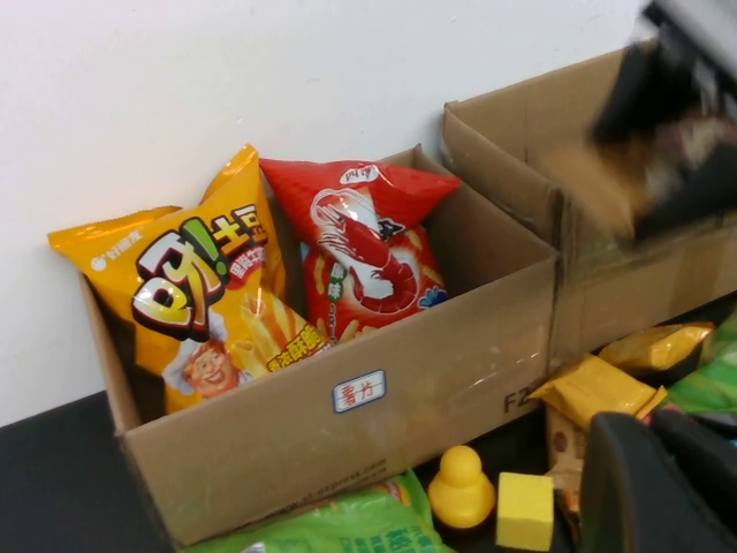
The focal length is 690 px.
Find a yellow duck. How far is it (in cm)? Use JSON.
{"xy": [461, 490], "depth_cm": 50.5}
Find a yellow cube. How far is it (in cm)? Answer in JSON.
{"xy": [526, 509], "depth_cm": 47.7}
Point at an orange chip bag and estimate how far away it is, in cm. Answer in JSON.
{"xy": [202, 304], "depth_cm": 50.9}
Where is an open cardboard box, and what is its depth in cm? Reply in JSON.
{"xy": [347, 403], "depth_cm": 46.0}
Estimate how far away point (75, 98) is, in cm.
50.8
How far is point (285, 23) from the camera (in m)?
0.550
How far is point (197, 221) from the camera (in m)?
0.509
